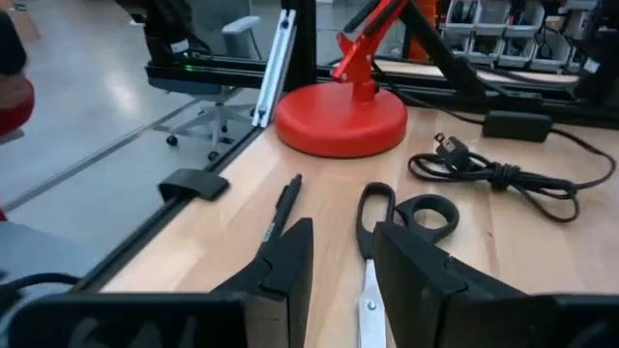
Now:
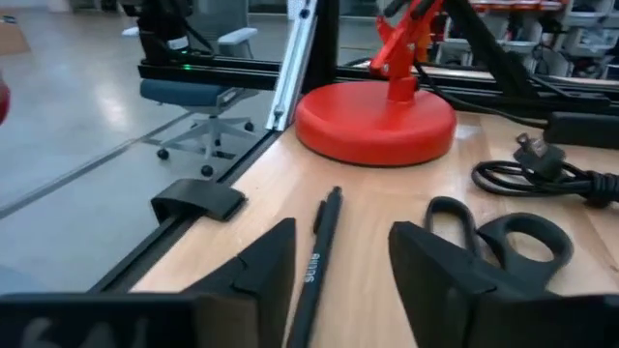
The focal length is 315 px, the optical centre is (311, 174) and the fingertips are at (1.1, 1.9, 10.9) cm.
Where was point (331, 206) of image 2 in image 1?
[292, 189]
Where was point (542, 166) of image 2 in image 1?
[453, 159]
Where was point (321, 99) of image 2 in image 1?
[296, 100]
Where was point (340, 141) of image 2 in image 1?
[308, 137]
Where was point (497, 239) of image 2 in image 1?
[407, 213]
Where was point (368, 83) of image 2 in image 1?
[339, 85]
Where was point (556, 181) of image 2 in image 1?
[467, 170]
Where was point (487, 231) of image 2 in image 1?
[402, 208]
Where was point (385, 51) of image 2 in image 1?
[345, 62]
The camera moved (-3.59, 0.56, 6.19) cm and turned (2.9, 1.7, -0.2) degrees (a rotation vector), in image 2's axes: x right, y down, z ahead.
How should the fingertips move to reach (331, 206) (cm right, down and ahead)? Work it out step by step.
In image 1: (292, 189)
Lens distortion: small
Corrected for the turn = (292, 189) rotated by (-2.9, -1.7, 0.2) degrees = (282, 205)
Disparity in x = 282 - 331 = -49 px
Pixels from centre = 282 - 311 = -29 px
Depth = (focal length * move right - pixels from centre * move ahead) / disparity = (315 * (-3.59) - (-29) * 6.19) / (-49) = (-1130.85 - (-179.51)) / (-49) = -951.34 / (-49) = 19.4 cm
Right of the camera = (x - centre x) * depth / focal length = (331 - 311) * 19.4 / 315 = 1.2 cm
Down from the camera = (y - centre y) * depth / focal length = (206 - 174) * 19.4 / 315 = 2.0 cm
Offset = (right, down, depth) - fingertips = (1.2, 2.0, 19.4) - (1.1, 1.9, 10.9) = (0.1, 0.1, 8.5) cm
Would the fingertips close on that exact spot? no
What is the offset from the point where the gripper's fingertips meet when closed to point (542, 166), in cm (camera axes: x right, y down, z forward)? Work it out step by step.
In image 1: (453, 159)
Lens distortion: small
Corrected for the turn = (453, 159) rotated by (-2.9, -1.7, 0.2) degrees = (442, 176)
Disparity in x = 442 - 542 = -100 px
Pixels from centre = 442 - 311 = 131 px
Depth = (focal length * move right - pixels from centre * move ahead) / disparity = (315 * (-3.59) - 131 * 6.19) / (-100) = (-1130.85 - 810.89) / (-100) = -1941.74 / (-100) = 19.4 cm
Right of the camera: about 14.4 cm
Down from the camera: about -0.5 cm
Offset = (right, down, depth) - fingertips = (14.4, -0.5, 19.4) - (1.1, 1.9, 10.9) = (13.3, -2.4, 8.5) cm
Would the fingertips close on that exact spot? no
